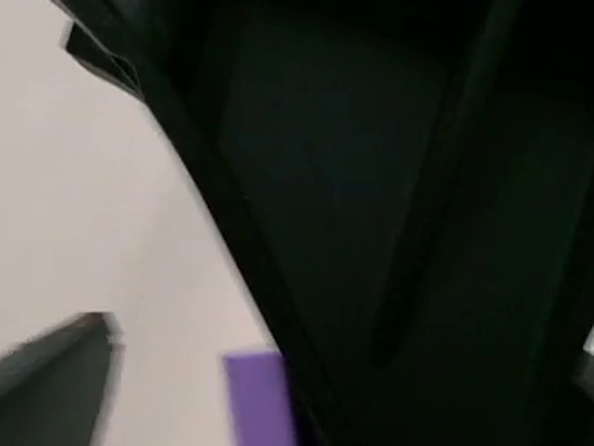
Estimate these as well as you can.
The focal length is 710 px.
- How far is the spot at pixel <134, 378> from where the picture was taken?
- 57.2 cm
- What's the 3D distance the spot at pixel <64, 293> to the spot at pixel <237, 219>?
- 49.9 cm
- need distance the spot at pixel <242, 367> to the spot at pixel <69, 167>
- 49.1 cm
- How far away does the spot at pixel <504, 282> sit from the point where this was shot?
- 8.7 cm
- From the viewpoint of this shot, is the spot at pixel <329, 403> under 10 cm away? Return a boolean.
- true
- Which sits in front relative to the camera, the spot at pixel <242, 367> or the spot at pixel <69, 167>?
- the spot at pixel <242, 367>
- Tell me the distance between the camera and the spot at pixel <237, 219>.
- 8.3 cm
